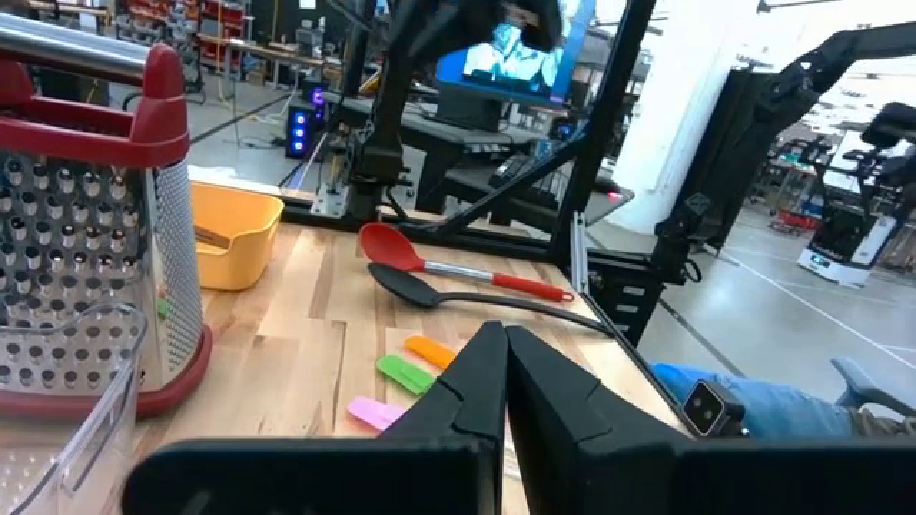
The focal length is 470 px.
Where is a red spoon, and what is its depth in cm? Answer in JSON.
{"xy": [387, 245], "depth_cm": 53.8}
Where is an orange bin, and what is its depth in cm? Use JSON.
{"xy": [236, 213], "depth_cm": 48.9}
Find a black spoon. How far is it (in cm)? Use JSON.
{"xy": [405, 285], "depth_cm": 49.3}
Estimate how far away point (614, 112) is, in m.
0.655
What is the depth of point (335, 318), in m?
0.429
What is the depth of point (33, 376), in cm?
26.2
